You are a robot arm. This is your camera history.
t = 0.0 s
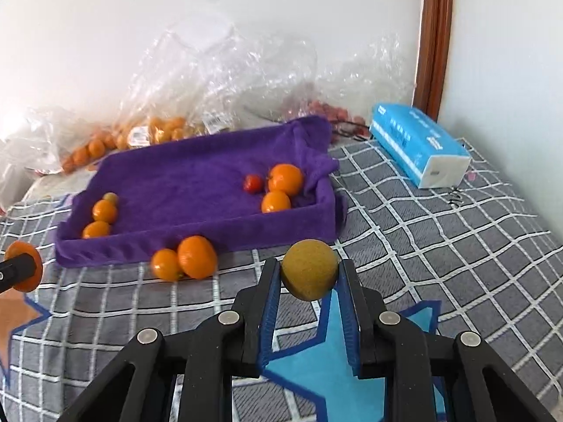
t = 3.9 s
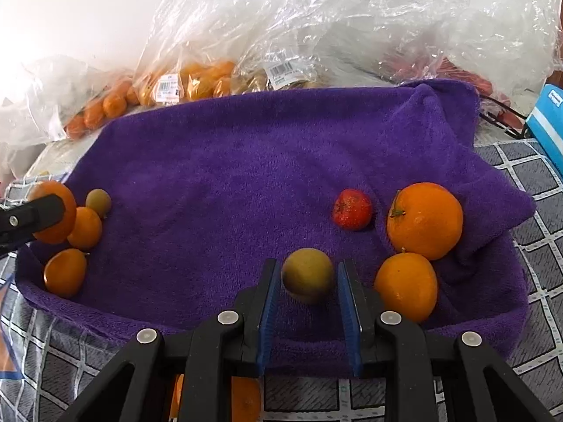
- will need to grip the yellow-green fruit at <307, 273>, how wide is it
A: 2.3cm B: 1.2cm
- A: 2.3cm
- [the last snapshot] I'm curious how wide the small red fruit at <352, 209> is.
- 2.4cm
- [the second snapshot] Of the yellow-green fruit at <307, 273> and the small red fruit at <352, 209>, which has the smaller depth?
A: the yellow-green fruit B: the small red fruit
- A: the yellow-green fruit
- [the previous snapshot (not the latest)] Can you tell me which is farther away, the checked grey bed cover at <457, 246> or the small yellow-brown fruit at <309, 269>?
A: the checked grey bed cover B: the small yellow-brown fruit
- A: the checked grey bed cover
